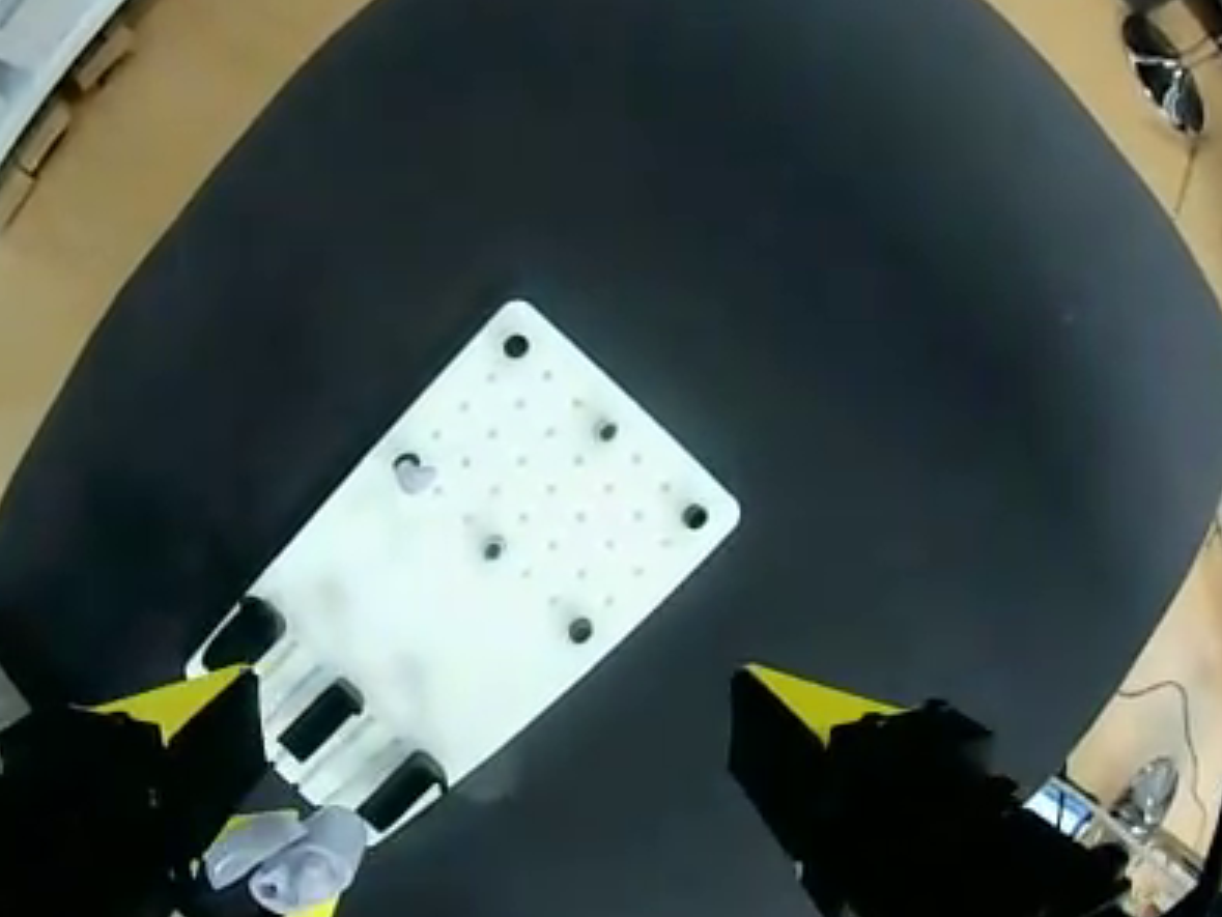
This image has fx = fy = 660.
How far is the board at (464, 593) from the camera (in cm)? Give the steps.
Physical size ≈ 15.8 cm
Edges: (348, 477), (563, 692)
Size in the image = sqrt((563 - 348)^2 + (692 - 477)^2) = 304 px
Distance from the camera = focal length * physical size / size in the image = 660 * 15.8 / 304 = 34.3 cm
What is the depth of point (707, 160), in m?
0.314
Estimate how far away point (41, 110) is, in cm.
110.5
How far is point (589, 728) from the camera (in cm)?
32.9
